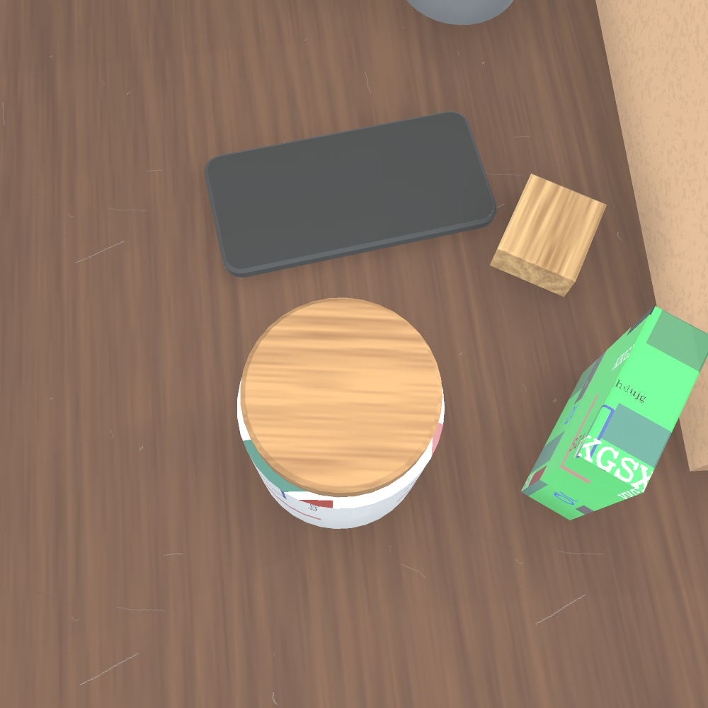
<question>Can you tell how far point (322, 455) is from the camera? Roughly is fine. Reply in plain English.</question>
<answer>The distance from the camera to point (322, 455) is 27 centimetres.</answer>
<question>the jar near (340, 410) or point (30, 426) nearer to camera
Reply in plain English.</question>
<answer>Between the jar near (340, 410) and point (30, 426), the one closer to the camera is the jar near (340, 410).</answer>
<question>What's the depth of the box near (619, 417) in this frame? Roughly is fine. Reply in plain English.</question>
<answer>From the viewpoint of this photo, the box near (619, 417) is 29 centimetres away.</answer>
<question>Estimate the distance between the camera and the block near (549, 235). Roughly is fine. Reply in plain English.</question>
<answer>The block near (549, 235) sits 39 centimetres from the camera.</answer>
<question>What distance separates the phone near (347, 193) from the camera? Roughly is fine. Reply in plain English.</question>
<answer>The camera sees the phone near (347, 193) at a depth of 41 centimetres.</answer>
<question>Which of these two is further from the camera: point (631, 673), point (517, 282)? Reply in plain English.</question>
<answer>Of point (631, 673) and point (517, 282), the one with the larger depth is point (517, 282).</answer>
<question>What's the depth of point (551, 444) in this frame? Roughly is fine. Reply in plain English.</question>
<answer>The camera sees point (551, 444) at a depth of 36 centimetres.</answer>
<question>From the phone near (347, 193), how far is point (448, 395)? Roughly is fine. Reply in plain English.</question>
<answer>The 3D distance between the phone near (347, 193) and point (448, 395) comes to 12 centimetres.</answer>
